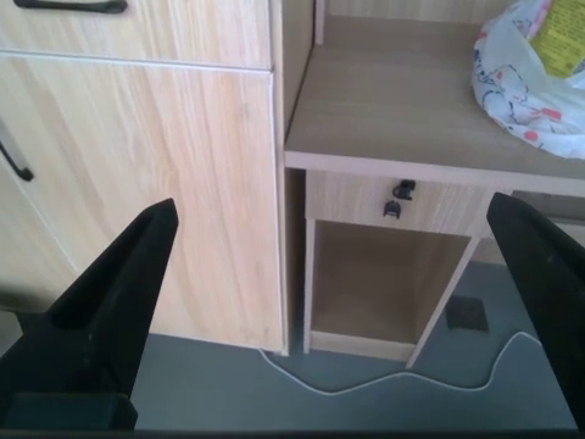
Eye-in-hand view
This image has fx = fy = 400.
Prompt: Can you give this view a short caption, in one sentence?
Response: A gripper looks down at light wooden furniture standing on a grey floor.

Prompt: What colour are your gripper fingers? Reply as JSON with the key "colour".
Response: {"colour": "black"}

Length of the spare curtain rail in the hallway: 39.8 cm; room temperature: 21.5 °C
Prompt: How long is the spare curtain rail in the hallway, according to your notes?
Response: The spare curtain rail in the hallway is 39.8 cm long.

Prompt: In terms of distance from the camera, by what margin does the spot at pixel x=357, y=351 exceed the spot at pixel x=0, y=87?
Response: 0.500 m

Prompt: Depth estimate for the cabinet at x=148, y=145, please.
Response: 0.571 m

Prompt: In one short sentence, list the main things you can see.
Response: I can see wooden cabinets, a desk with a drawer and an open compartment, a plastic bag, a white cable and my gripper fingers.

Prompt: Give me the depth of the spot at pixel x=166, y=378.
Response: 1.010 m

